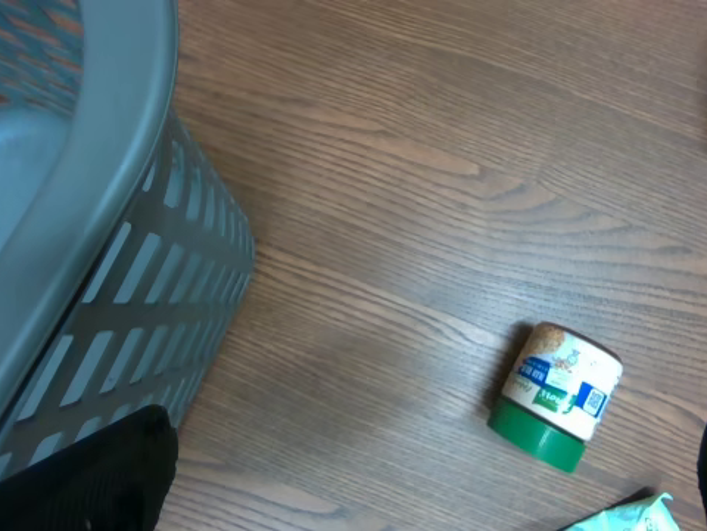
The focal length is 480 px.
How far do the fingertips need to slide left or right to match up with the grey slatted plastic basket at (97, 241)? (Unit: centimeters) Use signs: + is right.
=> -7
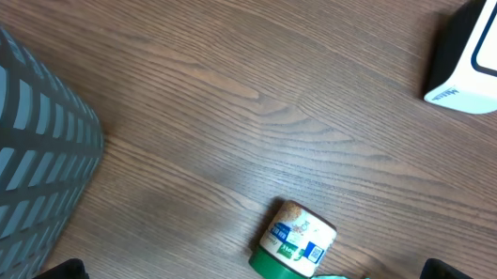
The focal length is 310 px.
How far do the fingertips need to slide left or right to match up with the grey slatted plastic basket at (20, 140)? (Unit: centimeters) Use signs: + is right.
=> -11
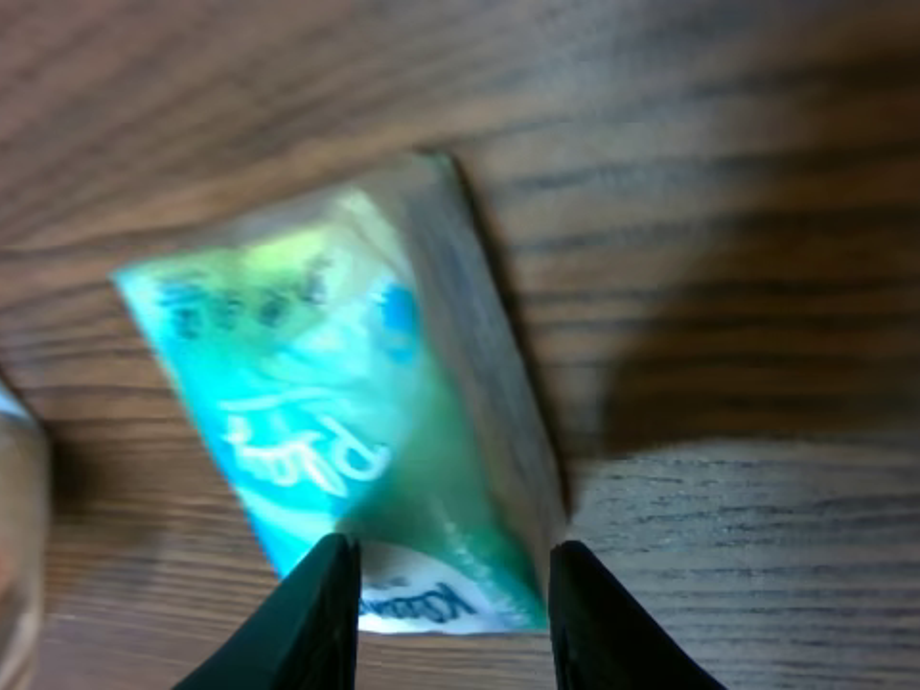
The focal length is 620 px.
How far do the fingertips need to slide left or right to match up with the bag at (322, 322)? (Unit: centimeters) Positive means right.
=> -2
